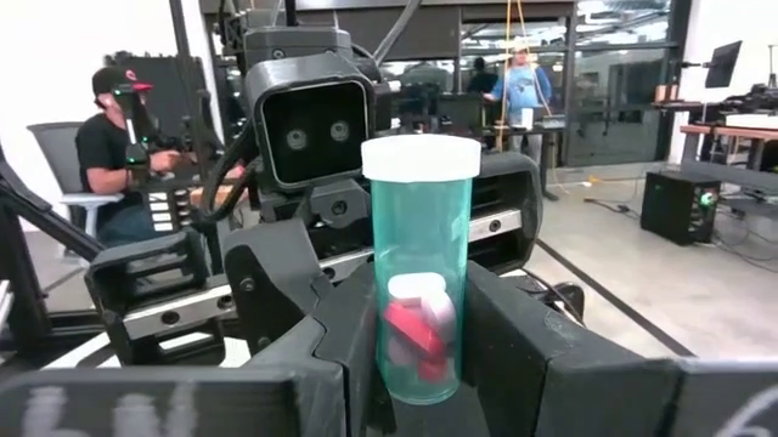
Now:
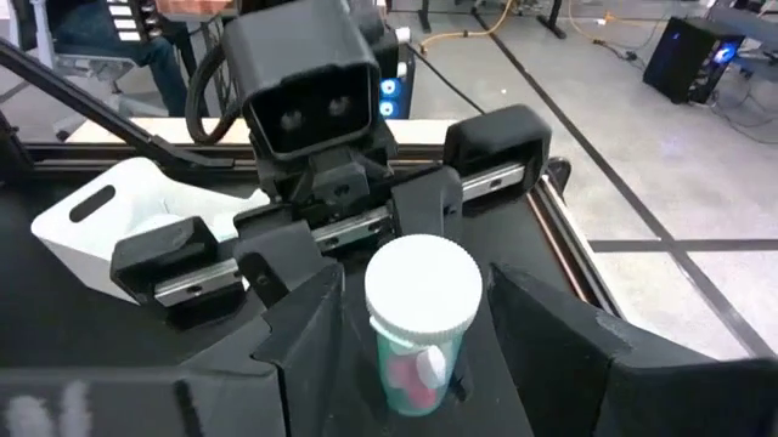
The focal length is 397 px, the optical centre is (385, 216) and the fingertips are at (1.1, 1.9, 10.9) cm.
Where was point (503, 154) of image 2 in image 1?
[501, 202]
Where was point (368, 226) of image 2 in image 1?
[367, 257]
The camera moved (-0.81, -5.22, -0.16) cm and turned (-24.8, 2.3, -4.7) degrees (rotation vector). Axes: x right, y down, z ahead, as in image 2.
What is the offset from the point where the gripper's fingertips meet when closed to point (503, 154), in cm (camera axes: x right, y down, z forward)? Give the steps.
Same point in image 1: (501, 202)
Lens distortion: small
Corrected for the turn = (501, 202) rotated by (24.8, -2.3, 4.7) degrees = (504, 27)
Shift in y = 27 - 154 = -127 px
Pixels from centre = 27 - 216 = -189 px
Depth = (focal length * move down - pixels from centre * move ahead) / shift = (397 * (-5.22) - (-189) * (-0.16)) / (-127) = (-2072.34 - 30.24) / (-127) = -2102.58 / (-127) = 16.6 cm
Right of the camera = (x - centre x) * depth / focal length = (503 - 385) * 16.6 / 397 = 4.9 cm
Down from the camera = (y - centre y) * depth / focal length = (154 - 216) * 16.6 / 397 = -2.6 cm
Offset = (right, down, depth) - fingertips = (4.9, -2.6, 16.6) - (1.1, 1.9, 10.9) = (3.8, -4.5, 5.7) cm
Between the fingers? no
